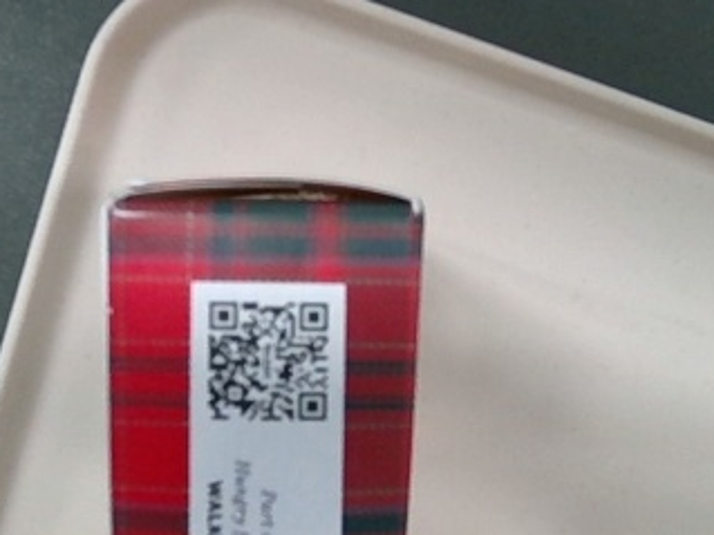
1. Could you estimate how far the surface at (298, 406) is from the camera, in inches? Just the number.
4.5
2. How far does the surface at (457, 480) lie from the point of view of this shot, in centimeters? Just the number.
21.8
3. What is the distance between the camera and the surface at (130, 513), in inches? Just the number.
4.5
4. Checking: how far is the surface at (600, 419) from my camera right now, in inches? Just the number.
8.7
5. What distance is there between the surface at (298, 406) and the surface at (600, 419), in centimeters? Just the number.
13.0
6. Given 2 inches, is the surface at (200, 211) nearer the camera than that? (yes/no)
no
